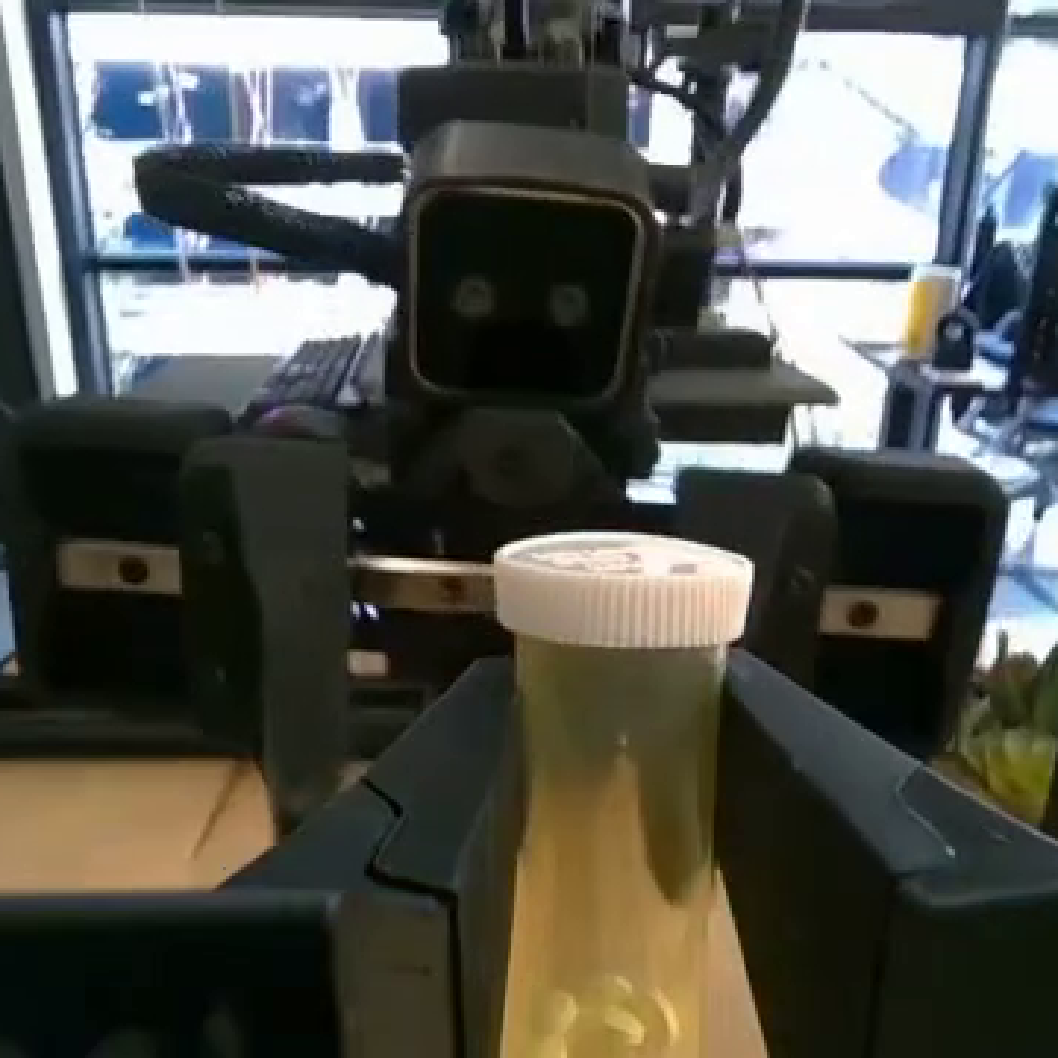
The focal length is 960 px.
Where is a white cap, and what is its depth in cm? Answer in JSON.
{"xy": [598, 589], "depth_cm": 9.0}
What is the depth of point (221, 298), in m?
3.386
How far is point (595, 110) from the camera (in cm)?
22.9
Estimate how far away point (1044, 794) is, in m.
0.428
